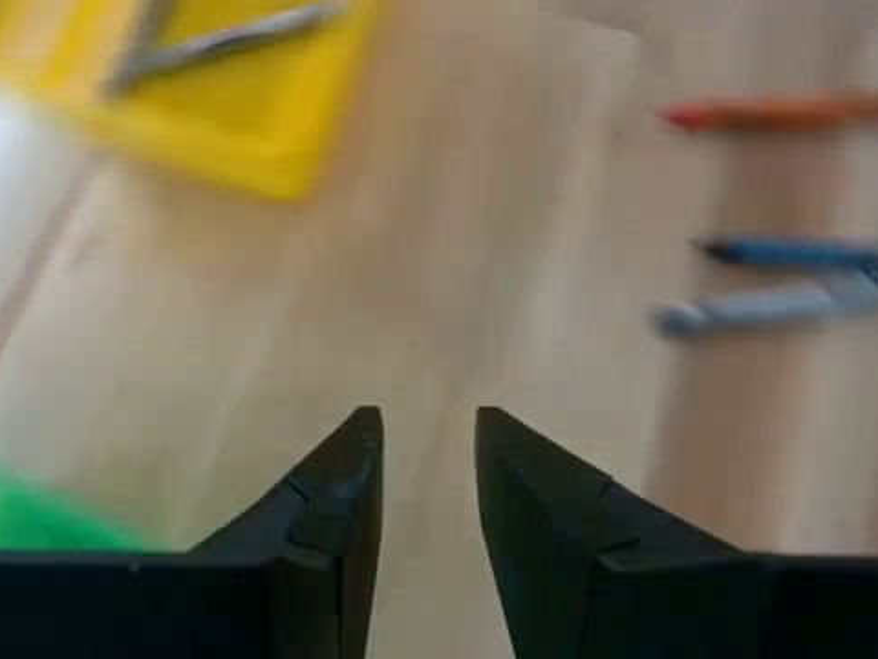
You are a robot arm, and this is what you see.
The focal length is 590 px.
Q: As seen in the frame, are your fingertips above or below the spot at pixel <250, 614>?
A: In the frame, the fingertips are above the spot at pixel <250, 614>.
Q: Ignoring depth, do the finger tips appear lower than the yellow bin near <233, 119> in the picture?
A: Yes.
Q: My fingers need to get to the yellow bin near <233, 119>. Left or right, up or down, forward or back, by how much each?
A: 6.7 centimetres left, 5.5 centimetres up and 14.2 centimetres forward to get there.
